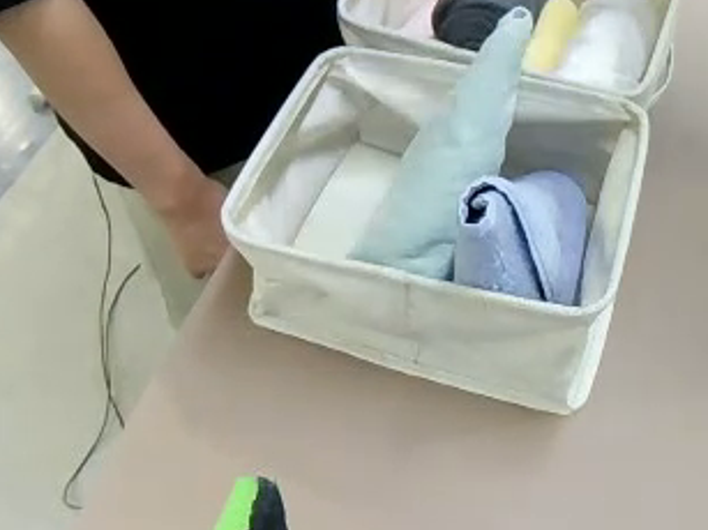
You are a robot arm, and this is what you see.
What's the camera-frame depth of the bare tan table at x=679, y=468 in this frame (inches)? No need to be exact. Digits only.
23
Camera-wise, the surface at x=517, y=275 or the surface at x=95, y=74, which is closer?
surface at x=517, y=275
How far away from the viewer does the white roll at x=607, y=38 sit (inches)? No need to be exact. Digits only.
28
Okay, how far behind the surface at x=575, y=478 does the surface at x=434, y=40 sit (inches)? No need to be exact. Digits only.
5
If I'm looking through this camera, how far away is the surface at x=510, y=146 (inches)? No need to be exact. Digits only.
28
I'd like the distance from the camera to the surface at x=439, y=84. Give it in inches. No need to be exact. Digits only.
27
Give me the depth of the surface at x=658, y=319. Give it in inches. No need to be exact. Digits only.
26
